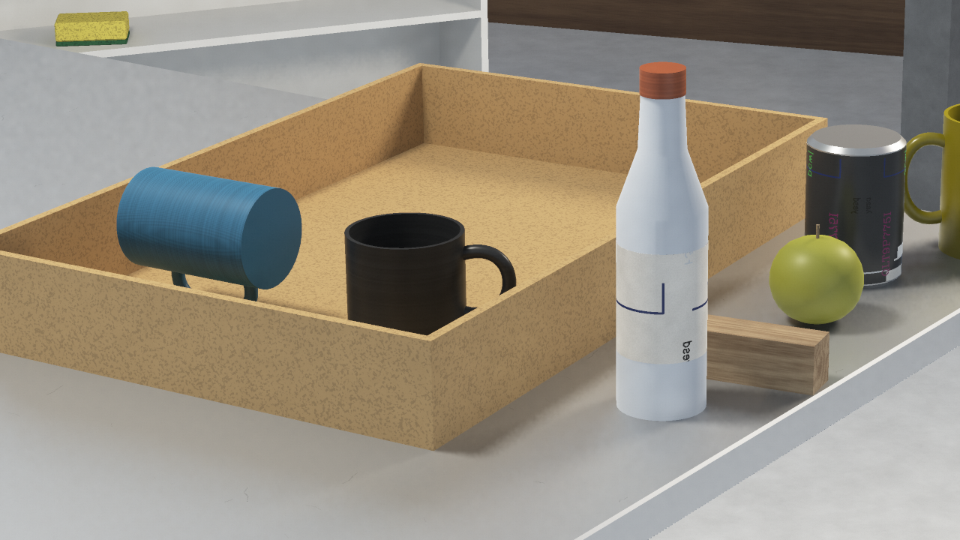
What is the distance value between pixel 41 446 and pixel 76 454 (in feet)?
0.09

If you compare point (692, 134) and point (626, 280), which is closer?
point (626, 280)

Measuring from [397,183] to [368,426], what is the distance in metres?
0.56

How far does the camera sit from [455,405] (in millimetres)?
1638

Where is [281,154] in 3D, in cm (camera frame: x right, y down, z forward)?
(-16.5, -9.6, 210.9)

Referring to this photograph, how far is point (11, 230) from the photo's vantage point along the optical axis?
72.29 inches

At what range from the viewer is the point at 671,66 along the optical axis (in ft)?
5.32

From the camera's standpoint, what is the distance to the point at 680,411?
1664 mm

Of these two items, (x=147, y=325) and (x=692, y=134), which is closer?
(x=147, y=325)

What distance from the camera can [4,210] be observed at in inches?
84.04

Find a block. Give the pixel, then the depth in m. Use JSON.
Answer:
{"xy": [766, 355], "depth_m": 1.708}

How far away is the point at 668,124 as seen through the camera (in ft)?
5.30

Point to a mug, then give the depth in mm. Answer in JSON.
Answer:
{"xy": [209, 228], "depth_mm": 1786}

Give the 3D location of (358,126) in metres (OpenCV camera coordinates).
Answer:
(-0.105, -0.125, 2.201)

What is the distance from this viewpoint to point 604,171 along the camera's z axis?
2200 millimetres

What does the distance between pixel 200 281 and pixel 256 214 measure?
6.89 inches

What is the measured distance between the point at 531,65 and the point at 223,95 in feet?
9.82

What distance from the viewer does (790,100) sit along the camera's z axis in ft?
16.82

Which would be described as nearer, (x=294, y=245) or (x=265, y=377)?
(x=265, y=377)
